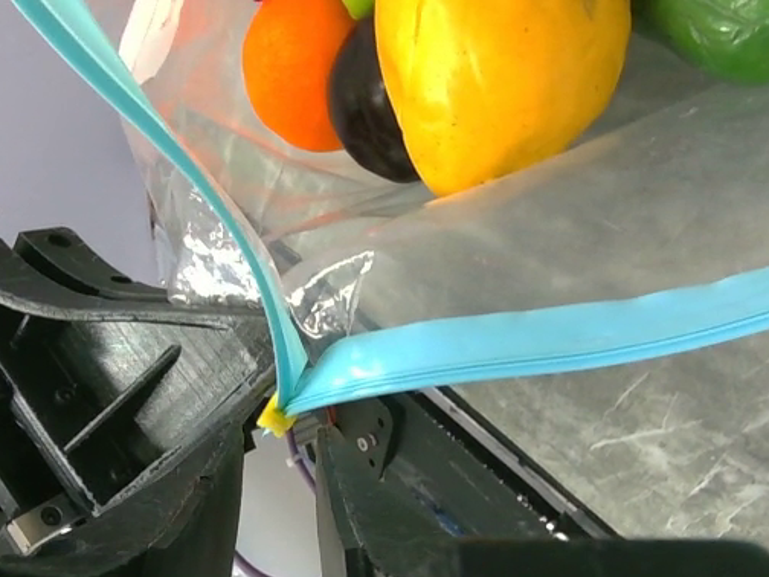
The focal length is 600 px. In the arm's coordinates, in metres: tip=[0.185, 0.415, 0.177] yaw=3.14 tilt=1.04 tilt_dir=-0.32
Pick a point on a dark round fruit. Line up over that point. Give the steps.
Dark round fruit: at (359, 107)
Where the gripper would land: (660, 282)
Gap right in the picture ≈ -0.089 m
Gap up in the picture ≈ 0.052 m
Picture right, in the arm's axes = (cos(yaw), sin(yaw)) = (cos(3.14), sin(3.14)) = (-1.000, 0.002)
Picture up, in the arm's axes = (-sin(yaw), cos(yaw)) = (-0.002, -1.000)
Move = gap right * picture right + gap up * picture up = -0.089 * (-1.000, 0.002) + 0.052 * (-0.002, -1.000) = (0.089, -0.052) m
Target = tip + move = (0.185, 0.415) + (0.089, -0.052) = (0.274, 0.363) m
Distance to move = sqrt(0.089^2 + (-0.052)^2) = 0.103 m
Lined up already (within 0.02 m)? 0.103 >= 0.02, so no
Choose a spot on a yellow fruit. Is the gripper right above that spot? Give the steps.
Yellow fruit: at (495, 83)
Where the gripper would land: (660, 282)
Gap right in the picture ≈ -0.024 m
Gap up in the picture ≈ 0.070 m
Picture right, in the arm's axes = (cos(yaw), sin(yaw)) = (cos(3.14), sin(3.14)) = (-1.000, 0.002)
Picture up, in the arm's axes = (-sin(yaw), cos(yaw)) = (-0.002, -1.000)
Move = gap right * picture right + gap up * picture up = -0.024 * (-1.000, 0.002) + 0.070 * (-0.002, -1.000) = (0.024, -0.070) m
Target = tip + move = (0.185, 0.415) + (0.024, -0.070) = (0.209, 0.345) m
Distance to move = sqrt(0.024^2 + (-0.070)^2) = 0.074 m
Lined up (within 0.02 m)? 0.074 >= 0.02, so no
